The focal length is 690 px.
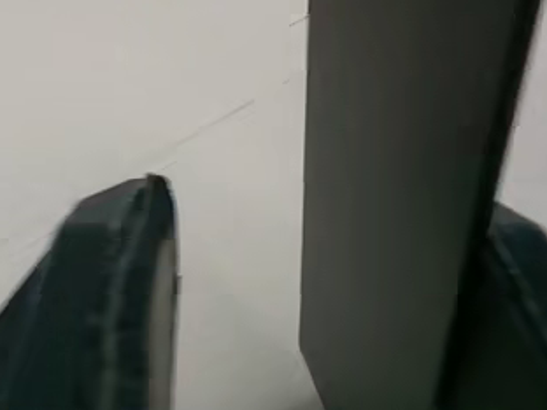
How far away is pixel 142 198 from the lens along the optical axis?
0.079 m

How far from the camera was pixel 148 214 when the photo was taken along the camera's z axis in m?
0.075

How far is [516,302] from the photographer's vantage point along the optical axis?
65mm

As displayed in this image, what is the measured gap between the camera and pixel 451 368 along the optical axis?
0.248ft

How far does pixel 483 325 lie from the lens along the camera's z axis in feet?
0.229

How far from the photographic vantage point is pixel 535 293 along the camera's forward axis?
0.066 m

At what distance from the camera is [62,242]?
0.231ft

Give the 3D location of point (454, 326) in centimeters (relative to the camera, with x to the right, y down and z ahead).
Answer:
(1.8, 1.2, 7.4)

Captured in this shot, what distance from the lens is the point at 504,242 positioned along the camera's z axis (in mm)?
70

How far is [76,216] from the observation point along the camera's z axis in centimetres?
7.5
